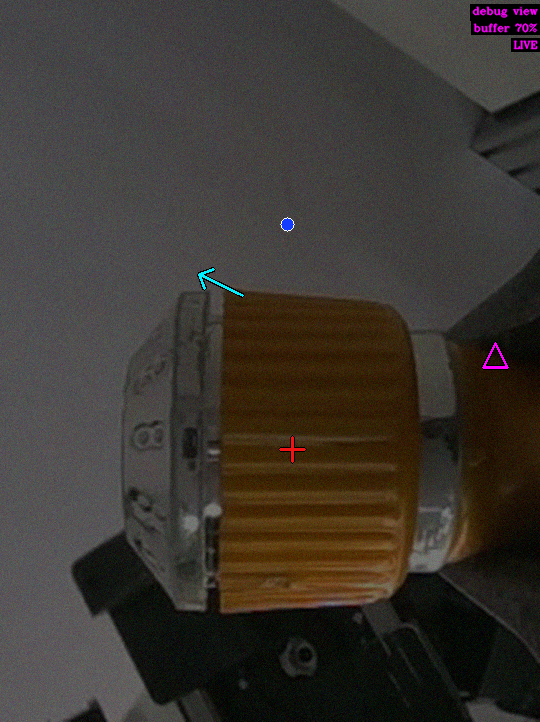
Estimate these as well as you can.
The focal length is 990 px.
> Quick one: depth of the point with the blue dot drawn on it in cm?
79.9
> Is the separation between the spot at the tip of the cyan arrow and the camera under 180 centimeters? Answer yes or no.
Yes
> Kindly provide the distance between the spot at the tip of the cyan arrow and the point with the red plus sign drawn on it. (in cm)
67.5
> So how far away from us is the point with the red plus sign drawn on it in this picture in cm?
10.7
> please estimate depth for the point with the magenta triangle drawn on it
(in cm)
11.7
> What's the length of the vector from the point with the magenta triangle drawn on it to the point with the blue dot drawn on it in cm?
69.0
